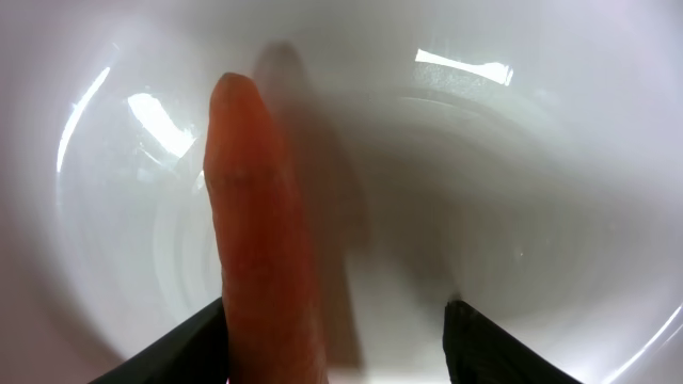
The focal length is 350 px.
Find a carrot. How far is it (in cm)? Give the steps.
Position in the image: (271, 302)
Opposite edges: (216, 236), (304, 224)
Size in pixels = sqrt((304 - 216)^2 + (236 - 224)^2) = 89 px
Physical size: about 1.8 cm
Depth = focal length * physical size / size in pixels = 350 * 1.8 / 89 = 7.1 cm
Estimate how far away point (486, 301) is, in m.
0.093
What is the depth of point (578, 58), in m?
0.064
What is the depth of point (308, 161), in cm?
7.3
